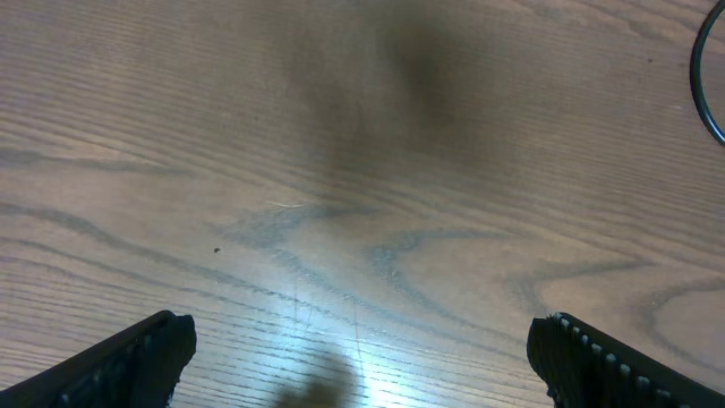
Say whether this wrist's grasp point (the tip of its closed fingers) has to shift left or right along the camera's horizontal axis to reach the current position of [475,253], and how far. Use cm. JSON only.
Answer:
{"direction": "right", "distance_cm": 8.5}

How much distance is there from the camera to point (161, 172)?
0.278m

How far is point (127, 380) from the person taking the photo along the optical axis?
0.072 meters

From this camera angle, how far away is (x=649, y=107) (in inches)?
11.54

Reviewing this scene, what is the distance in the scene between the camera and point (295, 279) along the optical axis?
27.5cm

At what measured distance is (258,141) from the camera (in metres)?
0.282

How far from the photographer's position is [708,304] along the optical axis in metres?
0.282

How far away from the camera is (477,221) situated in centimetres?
28.2

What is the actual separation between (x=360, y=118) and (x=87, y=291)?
242mm

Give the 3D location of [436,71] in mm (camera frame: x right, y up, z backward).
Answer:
(57, 104, -291)

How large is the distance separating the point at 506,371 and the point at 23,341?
0.358 meters

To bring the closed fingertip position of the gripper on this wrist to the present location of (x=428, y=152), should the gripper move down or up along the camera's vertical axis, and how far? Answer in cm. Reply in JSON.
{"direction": "up", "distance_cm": 7.4}

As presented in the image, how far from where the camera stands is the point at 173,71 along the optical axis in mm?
284

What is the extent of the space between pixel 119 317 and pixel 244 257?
10.2 cm

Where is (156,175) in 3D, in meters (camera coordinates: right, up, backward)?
(-0.158, 0.022, -0.278)

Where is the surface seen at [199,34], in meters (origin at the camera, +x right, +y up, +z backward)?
(-0.130, 0.133, -0.287)

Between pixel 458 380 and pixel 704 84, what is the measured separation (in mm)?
308

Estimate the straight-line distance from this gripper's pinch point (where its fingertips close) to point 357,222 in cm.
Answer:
18.6

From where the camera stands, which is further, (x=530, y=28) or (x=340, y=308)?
(x=530, y=28)

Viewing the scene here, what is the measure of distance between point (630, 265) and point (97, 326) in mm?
406

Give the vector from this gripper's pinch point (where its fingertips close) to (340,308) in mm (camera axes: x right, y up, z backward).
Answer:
(-17, -44, -179)

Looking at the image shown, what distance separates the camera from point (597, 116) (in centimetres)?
29.2

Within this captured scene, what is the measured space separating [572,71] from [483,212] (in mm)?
137
